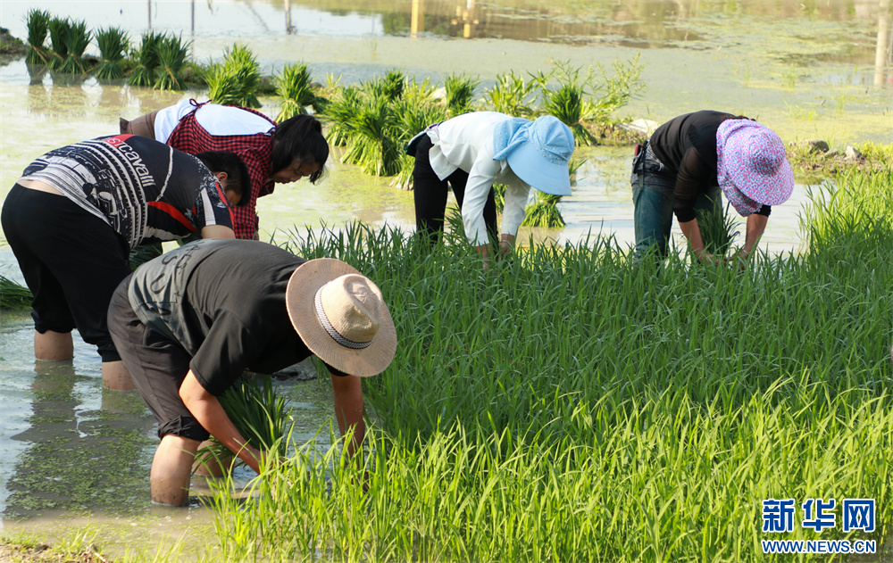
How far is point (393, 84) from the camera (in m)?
17.422
